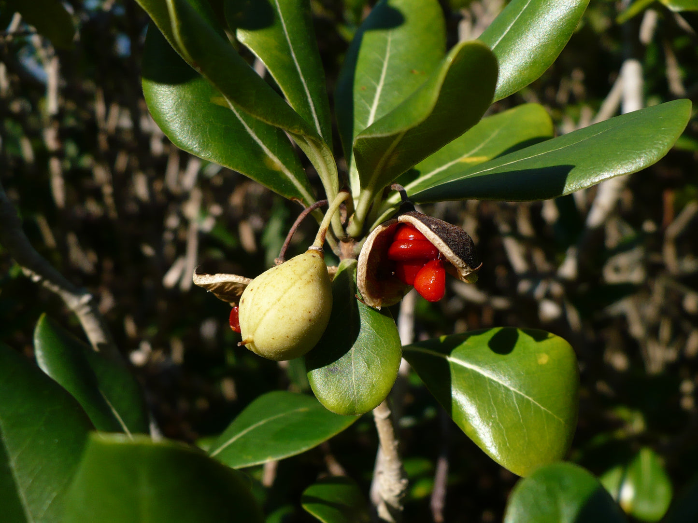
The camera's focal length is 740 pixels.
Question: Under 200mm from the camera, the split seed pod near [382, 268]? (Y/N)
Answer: Y

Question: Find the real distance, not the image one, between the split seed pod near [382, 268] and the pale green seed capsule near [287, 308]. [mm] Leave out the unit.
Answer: 18

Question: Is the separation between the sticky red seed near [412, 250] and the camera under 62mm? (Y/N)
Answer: N

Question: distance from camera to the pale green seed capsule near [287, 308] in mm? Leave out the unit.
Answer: 100

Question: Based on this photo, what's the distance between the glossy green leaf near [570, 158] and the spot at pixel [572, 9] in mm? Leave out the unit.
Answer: 25

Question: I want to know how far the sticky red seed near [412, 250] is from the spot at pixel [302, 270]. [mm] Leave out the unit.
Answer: 16

